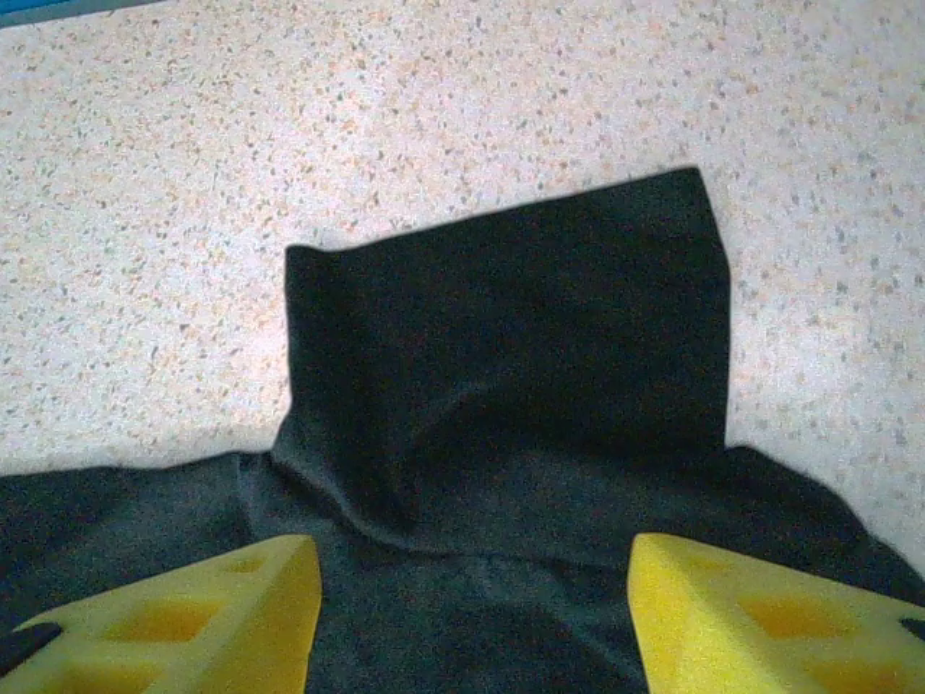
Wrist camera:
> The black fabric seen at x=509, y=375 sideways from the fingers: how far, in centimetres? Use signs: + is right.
1.5
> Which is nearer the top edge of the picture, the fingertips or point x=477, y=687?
the fingertips
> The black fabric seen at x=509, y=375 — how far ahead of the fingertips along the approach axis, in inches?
4.6
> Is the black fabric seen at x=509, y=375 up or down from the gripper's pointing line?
down
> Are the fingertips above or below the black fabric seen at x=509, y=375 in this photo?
below
